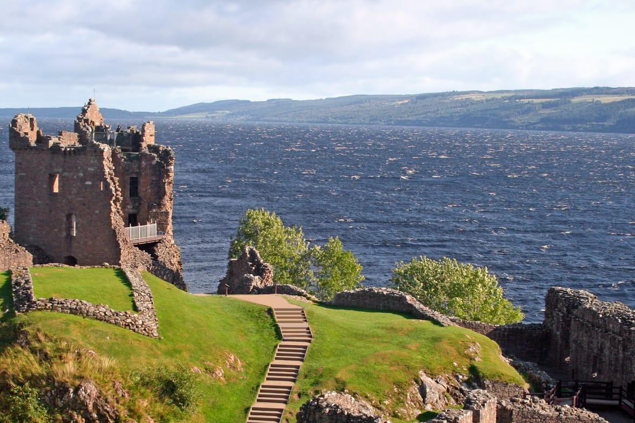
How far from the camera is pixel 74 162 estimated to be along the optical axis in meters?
59.2

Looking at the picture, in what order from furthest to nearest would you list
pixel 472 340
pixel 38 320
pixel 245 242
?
pixel 245 242 → pixel 472 340 → pixel 38 320

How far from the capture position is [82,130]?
2531 inches

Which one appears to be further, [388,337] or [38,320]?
[388,337]

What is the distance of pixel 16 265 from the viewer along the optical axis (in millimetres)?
55722

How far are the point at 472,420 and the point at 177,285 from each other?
30.8 metres

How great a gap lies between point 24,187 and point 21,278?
728 inches

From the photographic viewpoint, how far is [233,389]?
40.9 meters

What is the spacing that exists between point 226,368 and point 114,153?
95.2ft

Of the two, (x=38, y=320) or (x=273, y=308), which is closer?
(x=38, y=320)

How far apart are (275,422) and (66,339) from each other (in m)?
9.64

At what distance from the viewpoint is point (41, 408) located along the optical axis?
117ft

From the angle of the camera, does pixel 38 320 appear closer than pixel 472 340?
Yes

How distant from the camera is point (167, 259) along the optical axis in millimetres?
65821

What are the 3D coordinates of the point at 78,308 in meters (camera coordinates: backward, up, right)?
(-41.63, -4.48, -11.06)

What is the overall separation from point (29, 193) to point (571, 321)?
36558 millimetres

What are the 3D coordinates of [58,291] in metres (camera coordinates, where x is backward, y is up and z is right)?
(-43.42, -3.84, -12.49)

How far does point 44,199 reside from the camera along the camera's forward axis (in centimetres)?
6067

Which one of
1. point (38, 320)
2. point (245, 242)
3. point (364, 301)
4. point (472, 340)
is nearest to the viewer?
point (38, 320)

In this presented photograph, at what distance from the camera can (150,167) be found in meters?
66.2

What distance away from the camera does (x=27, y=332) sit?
127 feet

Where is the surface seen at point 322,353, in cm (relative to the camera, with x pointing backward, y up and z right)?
(-4494, -713, 23)

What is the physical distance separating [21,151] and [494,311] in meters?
37.3
